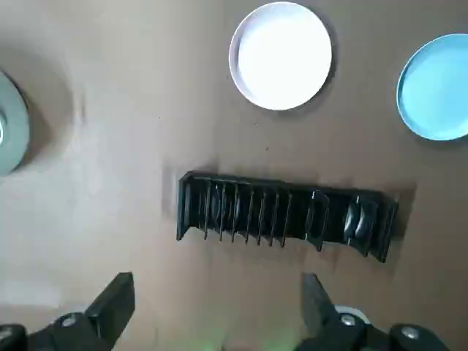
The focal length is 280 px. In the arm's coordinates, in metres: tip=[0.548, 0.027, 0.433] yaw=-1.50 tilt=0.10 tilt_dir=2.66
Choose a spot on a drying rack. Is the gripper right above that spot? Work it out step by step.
Drying rack: at (285, 216)
Where the gripper would land: (242, 160)
Gap right in the image ≈ 0.085 m
Gap up in the image ≈ -0.104 m
Image right, in the arm's axes = (cos(yaw), sin(yaw)) = (cos(-1.50), sin(-1.50)) = (0.071, -0.997)
Image up, in the arm's axes = (-sin(yaw), cos(yaw)) = (0.997, 0.071)
Move = gap right × image right + gap up × image up = 0.085 × (0.071, -0.997) + (-0.104) × (0.997, 0.071) = (-0.098, -0.092) m
Target = tip + move = (0.548, 0.027) + (-0.098, -0.092) = (0.450, -0.065) m
Length of the move = √((-0.098)² + (-0.092)²) = 0.134 m
Lined up (within 0.02 m)? 0.134 ≥ 0.02, so no
